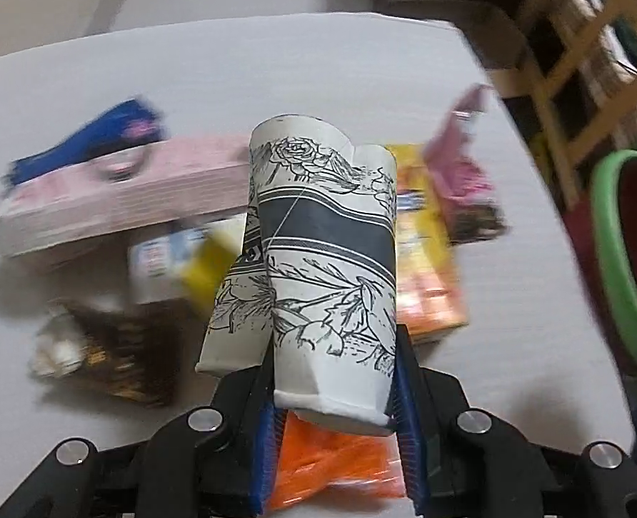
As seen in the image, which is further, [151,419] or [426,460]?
[151,419]

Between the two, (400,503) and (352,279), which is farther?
(400,503)

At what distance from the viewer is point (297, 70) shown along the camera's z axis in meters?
0.354

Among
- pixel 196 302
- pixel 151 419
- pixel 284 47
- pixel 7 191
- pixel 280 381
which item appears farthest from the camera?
pixel 284 47

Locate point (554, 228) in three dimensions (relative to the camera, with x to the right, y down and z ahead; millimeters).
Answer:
(200, -23, 335)

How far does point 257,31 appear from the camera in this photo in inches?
14.40

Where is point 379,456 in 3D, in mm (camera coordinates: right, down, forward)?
(32, 108, 221)

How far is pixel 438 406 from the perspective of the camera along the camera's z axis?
84 mm

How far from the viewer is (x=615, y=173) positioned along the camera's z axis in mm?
330

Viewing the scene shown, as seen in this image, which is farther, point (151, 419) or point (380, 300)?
point (151, 419)

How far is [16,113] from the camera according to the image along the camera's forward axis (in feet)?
0.959

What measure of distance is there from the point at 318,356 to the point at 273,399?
14 mm

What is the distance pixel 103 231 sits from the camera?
0.217m

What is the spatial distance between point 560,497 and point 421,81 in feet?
1.242

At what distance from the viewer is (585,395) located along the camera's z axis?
28.0 cm

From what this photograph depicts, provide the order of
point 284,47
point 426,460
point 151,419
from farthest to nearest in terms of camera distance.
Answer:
point 284,47, point 151,419, point 426,460

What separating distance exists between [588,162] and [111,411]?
2.536ft

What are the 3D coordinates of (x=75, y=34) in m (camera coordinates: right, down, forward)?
(-0.550, -0.486, 0.776)

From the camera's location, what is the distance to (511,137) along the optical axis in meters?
0.368

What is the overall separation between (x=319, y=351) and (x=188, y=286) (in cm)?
12.0

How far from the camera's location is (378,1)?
41.38 inches

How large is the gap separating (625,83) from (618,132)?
0.084 meters

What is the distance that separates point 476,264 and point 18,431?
0.333 metres
